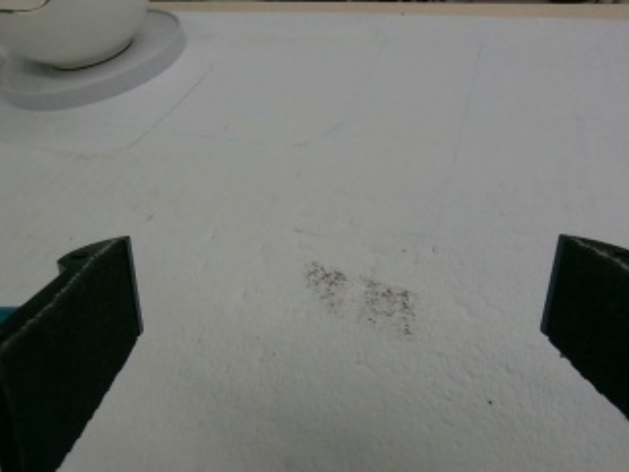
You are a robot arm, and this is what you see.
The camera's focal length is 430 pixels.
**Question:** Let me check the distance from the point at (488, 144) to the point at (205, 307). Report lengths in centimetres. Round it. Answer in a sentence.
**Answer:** The real-world distance between the point at (488, 144) and the point at (205, 307) is approximately 17 cm.

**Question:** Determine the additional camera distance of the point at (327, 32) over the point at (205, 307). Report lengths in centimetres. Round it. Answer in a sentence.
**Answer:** The range offset of the point at (327, 32) beyond the point at (205, 307) is 18 cm.

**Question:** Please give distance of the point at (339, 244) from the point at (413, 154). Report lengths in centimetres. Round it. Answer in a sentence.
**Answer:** A straight line from the point at (339, 244) to the point at (413, 154) would be 8 cm long.

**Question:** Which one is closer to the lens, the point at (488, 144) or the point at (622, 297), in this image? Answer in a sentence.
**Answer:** Depth-wise, of the point at (488, 144) and the point at (622, 297), the nearer is the point at (622, 297).

